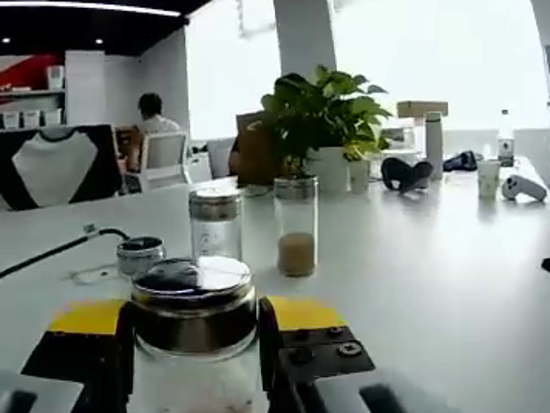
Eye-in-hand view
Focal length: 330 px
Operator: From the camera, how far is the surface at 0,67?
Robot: around 3.16 metres
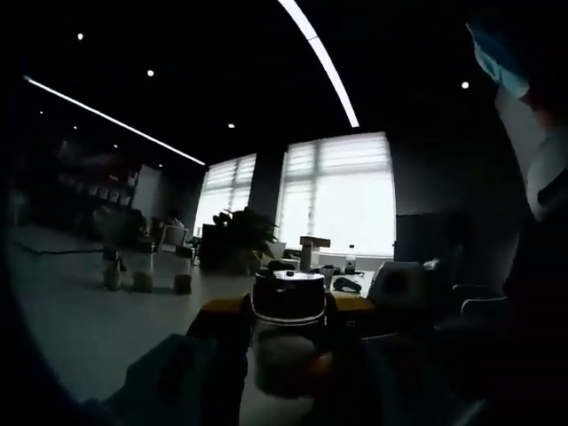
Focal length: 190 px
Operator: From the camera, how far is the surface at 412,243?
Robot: around 1.59 metres
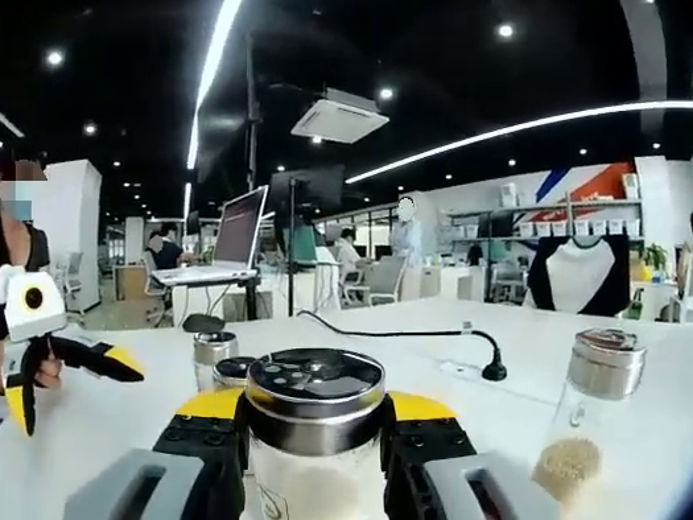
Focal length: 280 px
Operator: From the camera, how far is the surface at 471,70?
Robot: around 2.37 metres
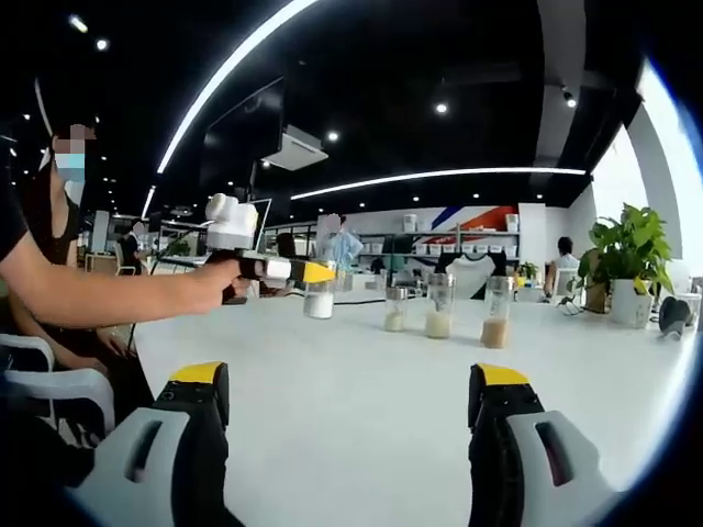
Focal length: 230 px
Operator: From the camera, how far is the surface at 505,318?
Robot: around 0.31 metres
